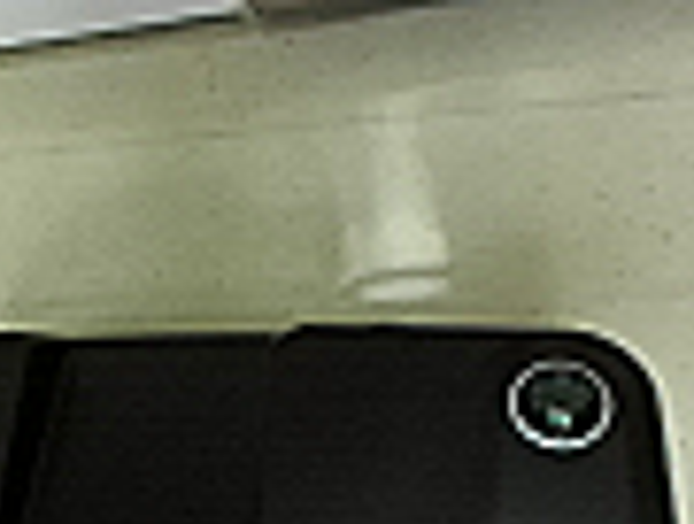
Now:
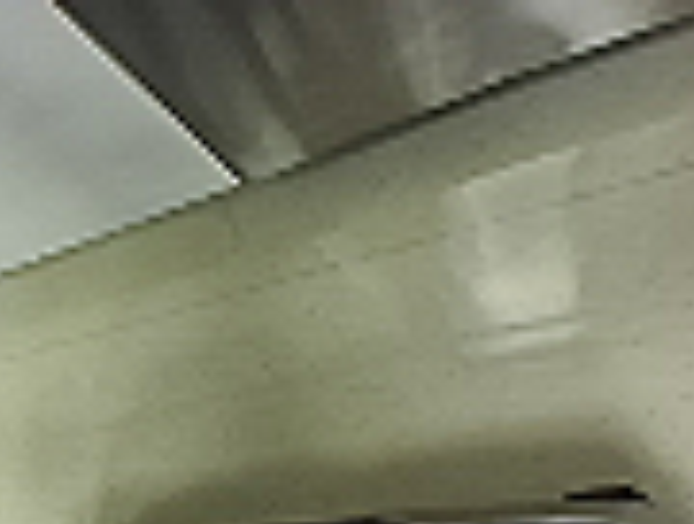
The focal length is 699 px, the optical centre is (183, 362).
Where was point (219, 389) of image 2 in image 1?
[160, 229]
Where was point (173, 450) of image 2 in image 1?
[97, 284]
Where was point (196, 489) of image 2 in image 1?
[115, 326]
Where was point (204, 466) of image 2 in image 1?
[128, 303]
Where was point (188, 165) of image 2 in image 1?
out of view
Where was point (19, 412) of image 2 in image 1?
out of view
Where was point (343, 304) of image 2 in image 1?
[307, 165]
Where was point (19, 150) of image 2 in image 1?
out of view
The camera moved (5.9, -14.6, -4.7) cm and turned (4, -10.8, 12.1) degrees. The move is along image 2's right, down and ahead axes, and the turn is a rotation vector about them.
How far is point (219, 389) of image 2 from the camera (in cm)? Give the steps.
Same point in image 1: (160, 229)
Lens distortion: small
With the camera's turn undone = (160, 229) rotated by (-4, 10.8, -12.1) degrees = (269, 272)
Shift in y = 272 - 389 = -117 px
Pixels from centre = 272 - 362 = -90 px
Depth = (focal length * move down - pixels from centre * move ahead) / shift = (699 * (-14.6) - (-90) * (-4.7)) / (-117) = (-10205.4 - 423) / (-117) = -10628.4 / (-117) = 90.8 cm
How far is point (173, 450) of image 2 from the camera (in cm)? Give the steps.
Same point in image 1: (97, 284)
Lens distortion: small
With the camera's turn undone = (97, 284) rotated by (-4, 10.8, -12.1) degrees = (219, 339)
Shift in y = 339 - 450 = -111 px
Pixels from centre = 339 - 362 = -23 px
Depth = (focal length * move down - pixels from centre * move ahead) / shift = (699 * (-14.6) - (-23) * (-4.7)) / (-111) = (-10205.4 - 108.1) / (-111) = -10313.5 / (-111) = 92.9 cm
